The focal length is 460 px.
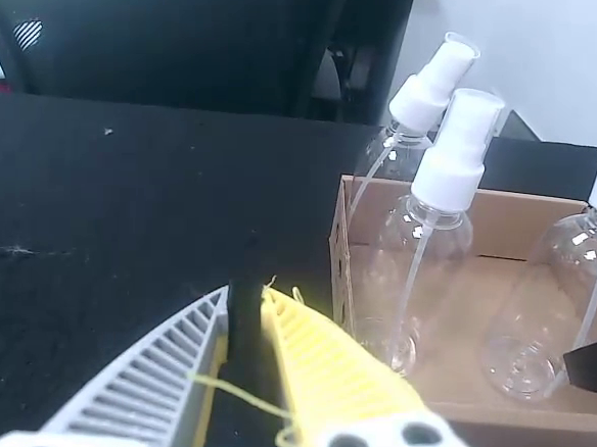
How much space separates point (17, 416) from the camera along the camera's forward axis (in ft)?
0.654

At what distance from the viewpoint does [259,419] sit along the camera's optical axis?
0.213 meters

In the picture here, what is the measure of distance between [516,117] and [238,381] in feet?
3.787

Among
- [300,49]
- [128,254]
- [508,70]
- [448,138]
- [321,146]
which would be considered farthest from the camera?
[508,70]

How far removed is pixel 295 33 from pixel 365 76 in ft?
3.510

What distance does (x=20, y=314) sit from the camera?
237 mm

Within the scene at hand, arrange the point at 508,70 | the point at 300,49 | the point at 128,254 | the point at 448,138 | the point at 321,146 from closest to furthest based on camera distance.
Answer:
the point at 448,138
the point at 128,254
the point at 321,146
the point at 300,49
the point at 508,70

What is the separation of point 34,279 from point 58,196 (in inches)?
2.94

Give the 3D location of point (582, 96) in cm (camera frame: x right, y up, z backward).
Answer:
(63.0, 28.3, -105.3)

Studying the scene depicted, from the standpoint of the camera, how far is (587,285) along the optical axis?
0.658ft

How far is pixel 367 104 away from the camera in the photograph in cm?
163.5

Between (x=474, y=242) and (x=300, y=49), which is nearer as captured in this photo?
(x=474, y=242)

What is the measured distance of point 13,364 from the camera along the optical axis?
0.217 m

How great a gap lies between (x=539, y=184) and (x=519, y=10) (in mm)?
1140

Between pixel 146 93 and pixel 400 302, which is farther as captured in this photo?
pixel 146 93

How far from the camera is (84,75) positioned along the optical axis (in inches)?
21.98

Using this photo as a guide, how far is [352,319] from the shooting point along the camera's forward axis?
0.194 m

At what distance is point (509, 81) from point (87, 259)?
1346 mm

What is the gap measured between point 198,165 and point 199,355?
27.2 cm

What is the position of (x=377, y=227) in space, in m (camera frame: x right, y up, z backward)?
(0.048, -0.002, -0.286)

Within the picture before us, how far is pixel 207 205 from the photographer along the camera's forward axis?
0.321 meters

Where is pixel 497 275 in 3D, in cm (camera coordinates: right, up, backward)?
(12.5, -3.2, -29.9)

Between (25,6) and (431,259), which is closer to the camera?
(431,259)
